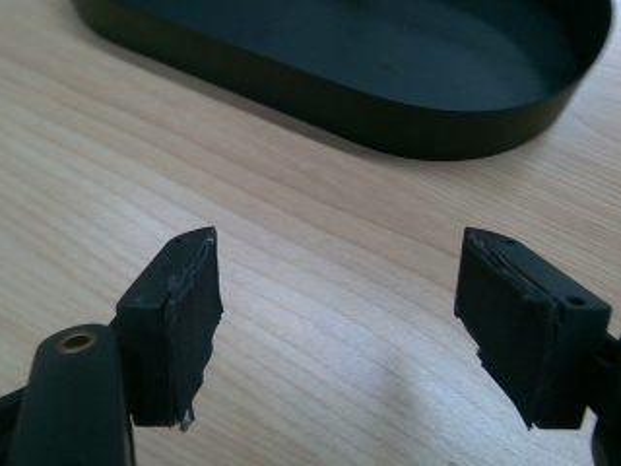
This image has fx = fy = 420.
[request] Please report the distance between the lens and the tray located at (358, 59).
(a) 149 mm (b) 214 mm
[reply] (b)
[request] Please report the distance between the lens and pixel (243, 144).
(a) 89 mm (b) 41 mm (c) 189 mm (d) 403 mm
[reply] (c)
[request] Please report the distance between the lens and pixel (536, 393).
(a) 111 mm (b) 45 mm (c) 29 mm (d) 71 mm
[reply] (d)
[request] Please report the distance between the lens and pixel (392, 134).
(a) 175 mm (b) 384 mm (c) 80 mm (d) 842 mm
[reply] (a)
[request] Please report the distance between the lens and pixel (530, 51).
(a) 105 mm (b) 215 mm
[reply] (b)
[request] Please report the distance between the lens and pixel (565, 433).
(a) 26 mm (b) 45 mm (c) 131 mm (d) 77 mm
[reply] (c)
